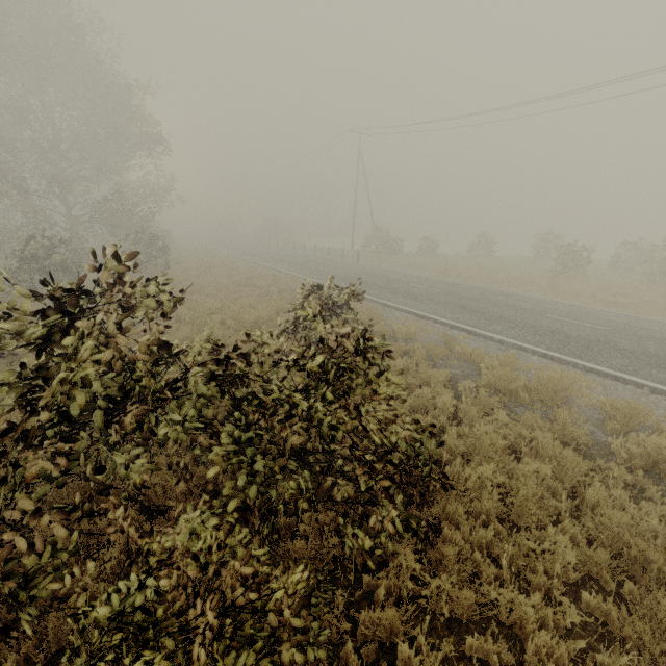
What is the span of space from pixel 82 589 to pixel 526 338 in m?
12.0

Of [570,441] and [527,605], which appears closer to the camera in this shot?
[527,605]

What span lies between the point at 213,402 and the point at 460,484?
374 cm

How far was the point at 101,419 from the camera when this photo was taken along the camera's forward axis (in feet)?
9.29

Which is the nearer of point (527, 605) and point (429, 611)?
point (527, 605)

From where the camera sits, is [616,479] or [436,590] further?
[616,479]

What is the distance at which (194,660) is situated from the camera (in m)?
1.73

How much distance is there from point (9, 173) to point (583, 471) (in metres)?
31.8

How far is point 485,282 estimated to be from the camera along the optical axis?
21172 millimetres

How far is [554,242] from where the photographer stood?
1109 inches

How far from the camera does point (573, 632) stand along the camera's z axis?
11.4ft

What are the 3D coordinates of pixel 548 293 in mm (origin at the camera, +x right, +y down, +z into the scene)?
(11469, -2073, 17688)

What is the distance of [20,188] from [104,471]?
1068 inches

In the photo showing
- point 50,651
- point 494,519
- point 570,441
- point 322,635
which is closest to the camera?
point 322,635

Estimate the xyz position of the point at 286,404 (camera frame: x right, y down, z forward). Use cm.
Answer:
(-51, 79, 370)

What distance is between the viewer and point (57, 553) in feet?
12.0

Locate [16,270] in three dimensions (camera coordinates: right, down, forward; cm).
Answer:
(-1534, -305, 1612)

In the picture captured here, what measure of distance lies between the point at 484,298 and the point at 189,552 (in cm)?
1616

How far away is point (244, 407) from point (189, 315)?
1063 centimetres

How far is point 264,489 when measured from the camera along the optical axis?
3.58 meters

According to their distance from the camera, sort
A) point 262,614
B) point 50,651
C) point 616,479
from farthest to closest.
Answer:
point 616,479
point 50,651
point 262,614

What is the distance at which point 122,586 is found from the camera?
79.7 inches

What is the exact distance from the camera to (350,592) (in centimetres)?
392
